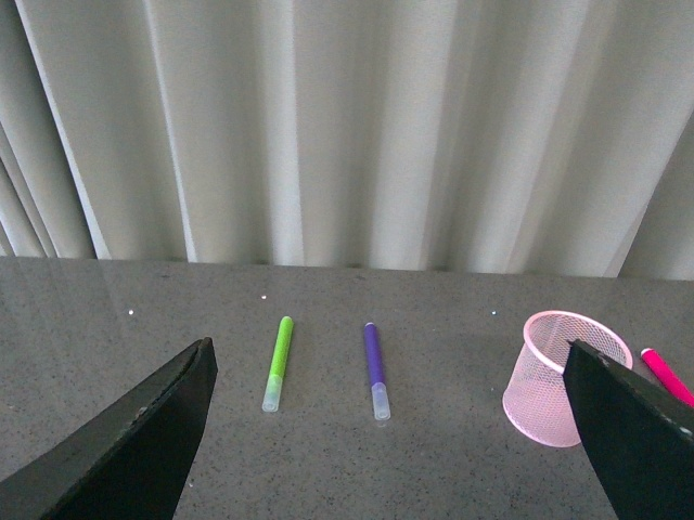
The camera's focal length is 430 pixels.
If you measured straight from the spot at pixel (251, 236) to the spot at pixel (92, 181) with a ruler, what would you get?
Answer: Approximately 22.7 centimeters.
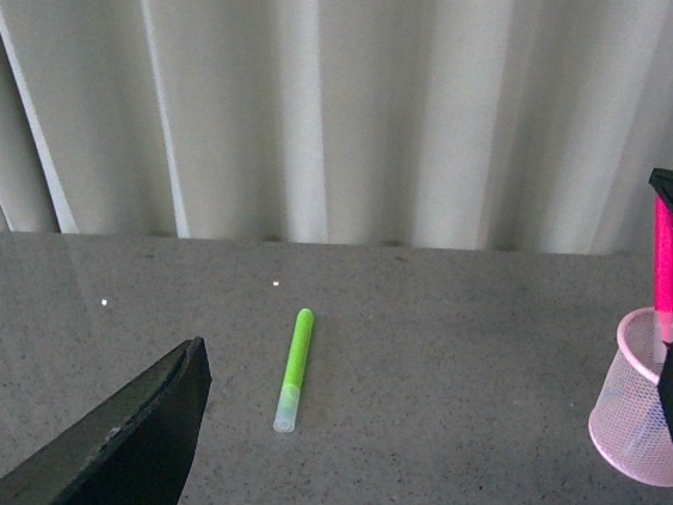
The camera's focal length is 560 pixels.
If you measured straight from the spot at pixel (98, 432) to the spot at pixel (90, 302) with a ruler, what would you get?
Answer: Approximately 53.5 centimeters.
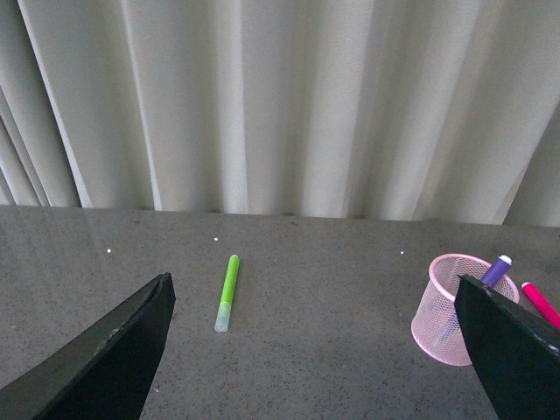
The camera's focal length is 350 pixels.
If you measured straight from the spot at pixel (387, 164) to the spot at pixel (1, 248) with a ruler, what would you get?
Answer: Approximately 66.0 centimeters.
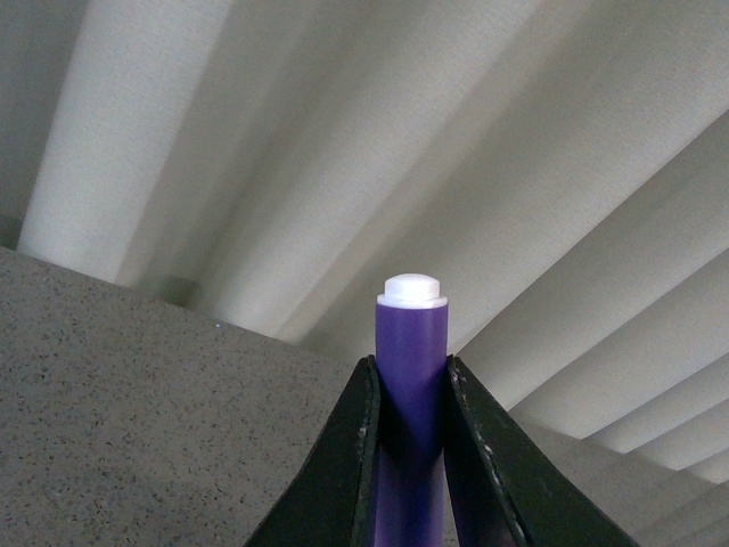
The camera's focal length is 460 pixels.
If you measured straight from the spot at pixel (719, 339) to the spot at pixel (305, 298) with a ruler, what would you get?
Answer: Approximately 45.0 centimeters.
